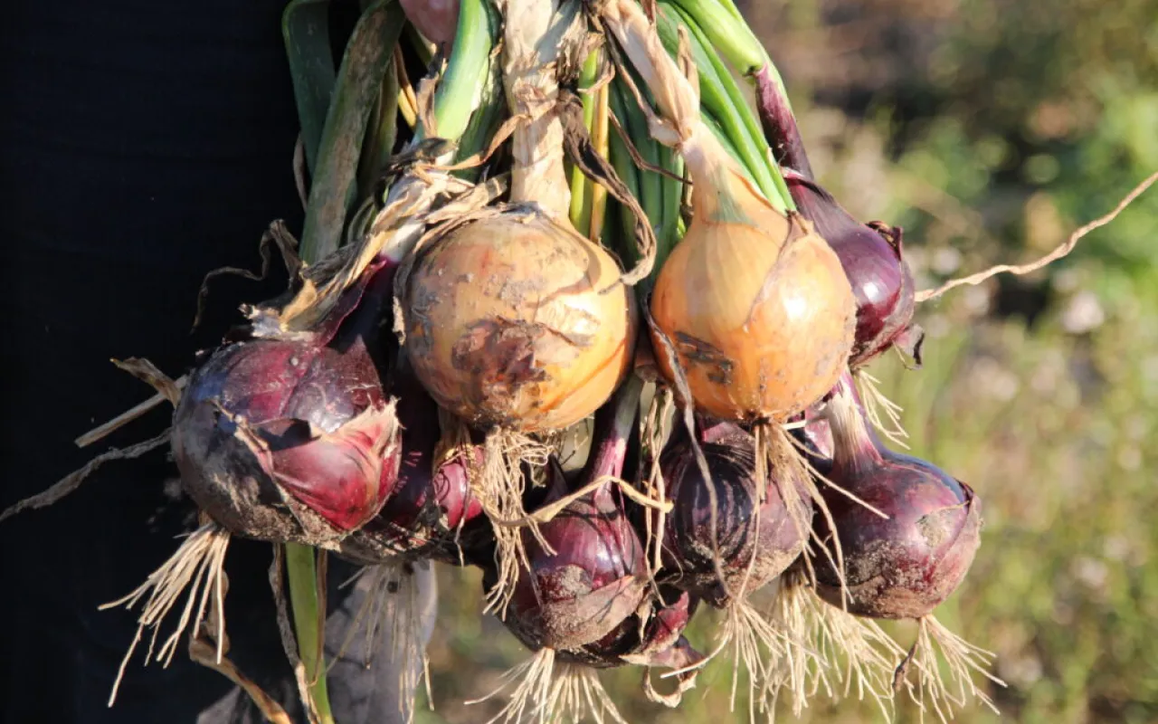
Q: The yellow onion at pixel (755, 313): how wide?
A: 2.3 inches
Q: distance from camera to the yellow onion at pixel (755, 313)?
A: 21.6 inches
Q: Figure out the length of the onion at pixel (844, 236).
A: 4.3 inches
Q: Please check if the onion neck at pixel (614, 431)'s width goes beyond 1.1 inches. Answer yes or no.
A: no
